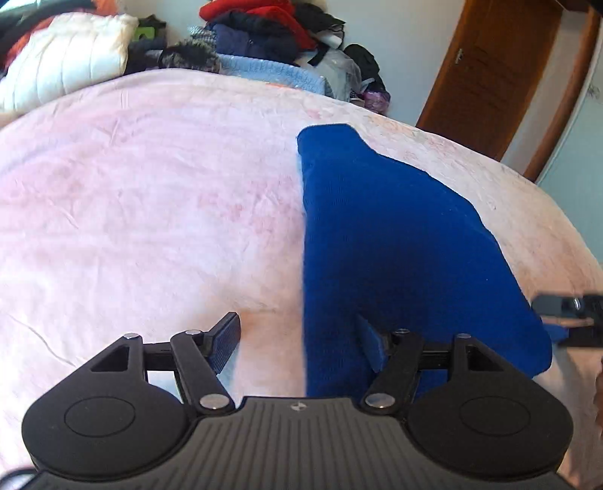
**Checking: how far is the blue sweater at 396,245 from my camera right now? Roughly is fine. Write numbers in words.**
One hundred seventy-three millimetres.

**Checking: how far is the pink blanket at 132,207 from my camera right now? Roughly is fine. Write numbers in words.**
One hundred ninety-five millimetres.

**Checking: how far is the wooden door at 497,75 from my camera right now? Roughly is fine. Write numbers in words.**
One thousand four hundred eighty-seven millimetres.

**Checking: how far is point 218,247 from my camera right now? Roughly is fine. Write numbers in words.**
One hundred eighty-nine millimetres.

**Checking: how far is point 368,104 from my camera right now? Roughly is fine. Write numbers in words.**
One thousand six hundred sixty-six millimetres.

